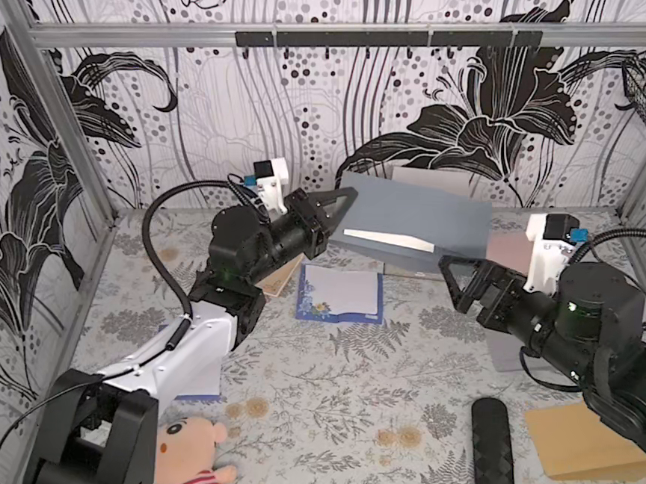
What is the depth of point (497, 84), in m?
1.035
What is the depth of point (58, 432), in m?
0.468
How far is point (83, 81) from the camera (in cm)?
101.8
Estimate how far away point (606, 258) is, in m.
1.154
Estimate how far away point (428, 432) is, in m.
0.911
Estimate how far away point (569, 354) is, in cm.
53.4
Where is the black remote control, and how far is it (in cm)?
(490, 414), 90.7 cm
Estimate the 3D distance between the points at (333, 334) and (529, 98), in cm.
59.9
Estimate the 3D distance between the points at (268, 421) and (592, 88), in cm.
86.4
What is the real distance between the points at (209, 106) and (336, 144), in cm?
26.4
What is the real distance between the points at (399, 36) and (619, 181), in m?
0.623
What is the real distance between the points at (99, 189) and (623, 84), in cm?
107.1
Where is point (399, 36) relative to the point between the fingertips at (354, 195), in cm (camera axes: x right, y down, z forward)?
8.1, -29.2, 16.1
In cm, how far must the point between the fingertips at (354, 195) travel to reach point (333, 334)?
34.6
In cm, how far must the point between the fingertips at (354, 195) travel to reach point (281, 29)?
36.4
